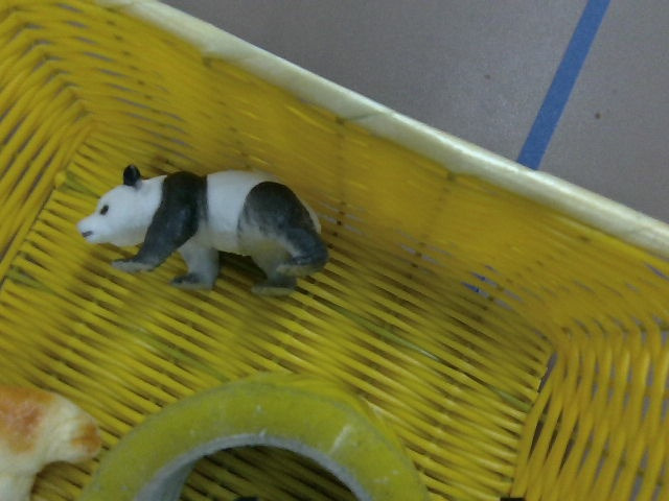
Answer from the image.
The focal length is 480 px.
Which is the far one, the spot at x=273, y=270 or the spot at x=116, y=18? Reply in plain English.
Comparing the spot at x=116, y=18 and the spot at x=273, y=270, the more distant object is the spot at x=273, y=270.
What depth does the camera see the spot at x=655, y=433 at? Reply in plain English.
The distance from the camera to the spot at x=655, y=433 is 16.1 centimeters.
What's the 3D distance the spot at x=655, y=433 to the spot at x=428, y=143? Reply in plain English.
From the spot at x=655, y=433 to the spot at x=428, y=143 it is 12.5 centimeters.
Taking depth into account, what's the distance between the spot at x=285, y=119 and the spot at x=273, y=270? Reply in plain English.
Measured in 3D, the distance from the spot at x=285, y=119 to the spot at x=273, y=270 is 6.4 centimeters.
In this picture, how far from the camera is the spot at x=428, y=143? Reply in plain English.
The estimated depth of the spot at x=428, y=143 from the camera is 14.2 centimeters.
